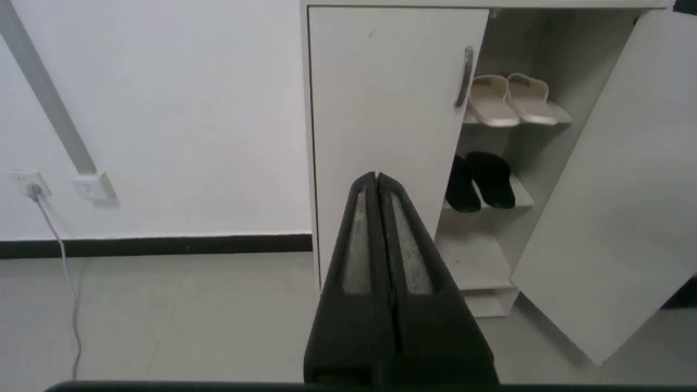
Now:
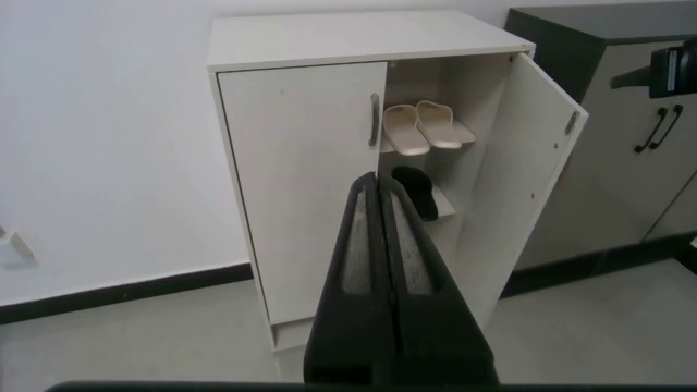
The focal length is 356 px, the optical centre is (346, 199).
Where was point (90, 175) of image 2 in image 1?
[173, 124]
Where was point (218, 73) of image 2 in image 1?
[309, 7]
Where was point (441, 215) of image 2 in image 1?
[519, 204]
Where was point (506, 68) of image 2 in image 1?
[626, 33]
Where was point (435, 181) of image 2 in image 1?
[514, 168]
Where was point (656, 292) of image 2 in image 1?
out of view
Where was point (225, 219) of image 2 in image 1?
[290, 185]
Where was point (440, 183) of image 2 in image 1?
[519, 171]
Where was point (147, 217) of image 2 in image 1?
[217, 172]
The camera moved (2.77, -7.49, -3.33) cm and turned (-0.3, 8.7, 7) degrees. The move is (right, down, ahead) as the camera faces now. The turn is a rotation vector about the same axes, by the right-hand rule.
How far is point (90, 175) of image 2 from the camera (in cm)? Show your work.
Match in image 1: (173, 124)
Lens distortion: small
Without the rotation = (173, 124) rotated by (0.3, -8.7, -7) degrees = (91, 142)
Disparity in y = 142 - 175 = -33 px
Pixels from centre = 142 - 199 = -57 px
Depth = (focal length * move down - pixels from centre * move ahead) / disparity = (356 * (-7.49) - (-57) * (-3.33)) / (-33) = (-2666.44 - 189.81) / (-33) = -2856.25 / (-33) = 86.6 cm
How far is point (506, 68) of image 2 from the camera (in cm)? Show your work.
Match in image 1: (626, 33)
Lens distortion: small
Without the rotation = (626, 33) rotated by (0.3, -8.7, -7) degrees = (529, 20)
Disparity in y = 20 - 68 = -48 px
Pixels from centre = 20 - 199 = -179 px
Depth = (focal length * move down - pixels from centre * move ahead) / disparity = (356 * (-7.49) - (-179) * (-3.33)) / (-48) = (-2666.44 - 596.07) / (-48) = -3262.51 / (-48) = 68.0 cm
